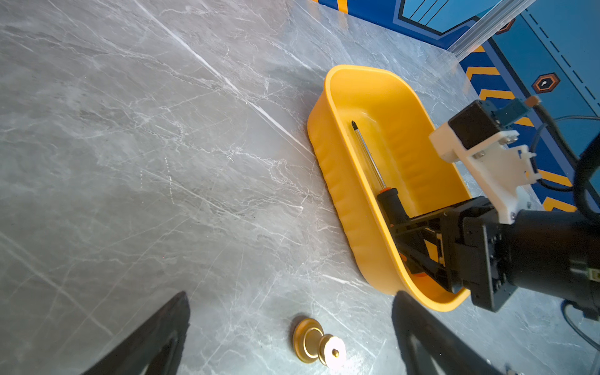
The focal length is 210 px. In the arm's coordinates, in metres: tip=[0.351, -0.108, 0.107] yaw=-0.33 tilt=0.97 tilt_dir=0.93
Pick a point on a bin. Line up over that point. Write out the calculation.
Bin: pixel (344, 194)
Going straight down, the gripper lands at: (245, 299)
Error right in the picture: about 0.082 m
Error up in the picture: about 0.086 m
Picture right, in the arm's axes = (cos(yaw), sin(yaw)) = (cos(-0.33), sin(-0.33)) = (0.946, -0.324)
Picture up, in the arm's axes = (-sin(yaw), cos(yaw)) = (0.324, 0.946)
Move = error right * picture right + error up * picture up = 0.082 * (0.946, -0.324) + 0.086 * (0.324, 0.946) = (0.105, 0.055) m
Target = tip + move = (0.351, -0.108) + (0.105, 0.055) = (0.456, -0.053) m
Distance to move = sqrt(0.105^2 + 0.055^2) = 0.119 m
Lined up to begin with (within 0.02 m)? 0.119 >= 0.02, so no
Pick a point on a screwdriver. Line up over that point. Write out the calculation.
Screwdriver: pixel (368, 155)
Going straight down, the gripper lands at: (245, 299)
Error right in the picture: about 0.155 m
Error up in the picture: about 0.164 m
Picture right, in the arm's axes = (cos(yaw), sin(yaw)) = (cos(-0.33), sin(-0.33)) = (0.946, -0.324)
Picture up, in the arm's axes = (-sin(yaw), cos(yaw)) = (0.324, 0.946)
Move = error right * picture right + error up * picture up = 0.155 * (0.946, -0.324) + 0.164 * (0.324, 0.946) = (0.200, 0.105) m
Target = tip + move = (0.351, -0.108) + (0.200, 0.105) = (0.551, -0.003) m
Distance to move = sqrt(0.200^2 + 0.105^2) = 0.226 m
Lined up to begin with (within 0.02 m)? 0.226 >= 0.02, so no
